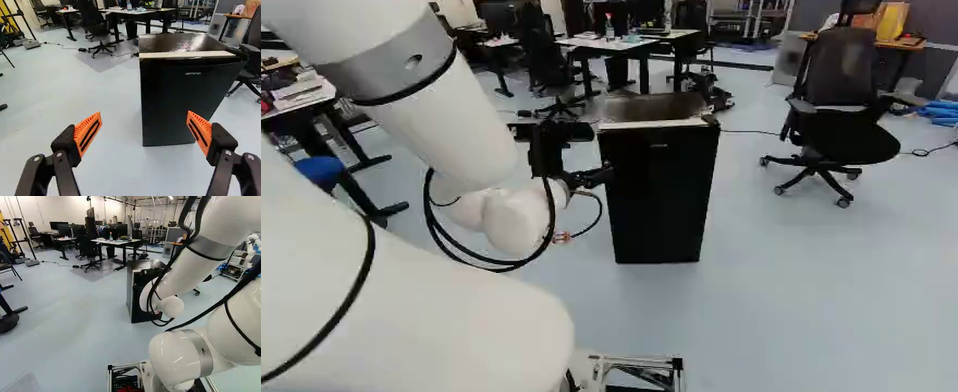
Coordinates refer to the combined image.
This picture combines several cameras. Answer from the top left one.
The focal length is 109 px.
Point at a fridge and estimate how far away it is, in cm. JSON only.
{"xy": [181, 106], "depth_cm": 62.7}
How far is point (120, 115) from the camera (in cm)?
118.2
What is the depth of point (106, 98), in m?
1.391
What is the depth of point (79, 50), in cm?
254.0
